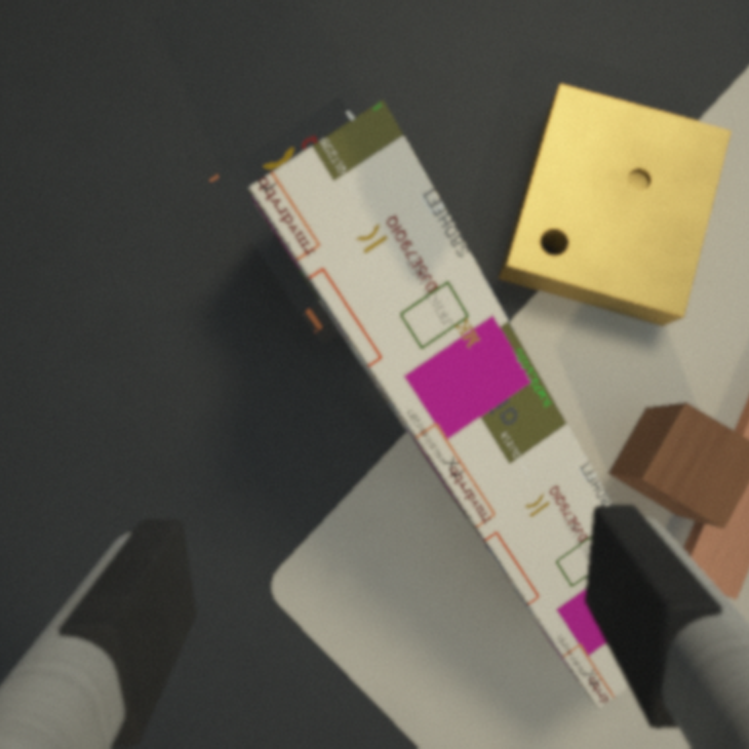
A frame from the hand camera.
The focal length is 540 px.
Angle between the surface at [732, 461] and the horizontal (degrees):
0°
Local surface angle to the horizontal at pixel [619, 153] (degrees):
0°
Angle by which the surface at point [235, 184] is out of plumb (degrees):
90°
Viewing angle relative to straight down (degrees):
7°
